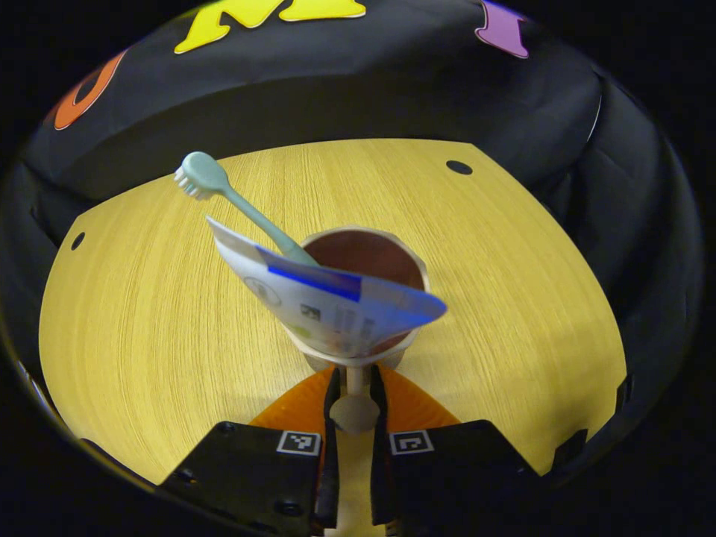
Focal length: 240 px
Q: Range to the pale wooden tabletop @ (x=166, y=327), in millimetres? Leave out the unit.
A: 190
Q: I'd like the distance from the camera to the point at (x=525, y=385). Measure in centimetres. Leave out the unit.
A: 17.5
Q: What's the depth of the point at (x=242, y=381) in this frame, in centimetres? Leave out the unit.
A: 17.3
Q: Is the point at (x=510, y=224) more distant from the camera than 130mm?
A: yes
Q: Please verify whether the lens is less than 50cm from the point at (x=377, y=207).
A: yes
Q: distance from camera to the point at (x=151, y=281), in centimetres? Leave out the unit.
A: 21.9
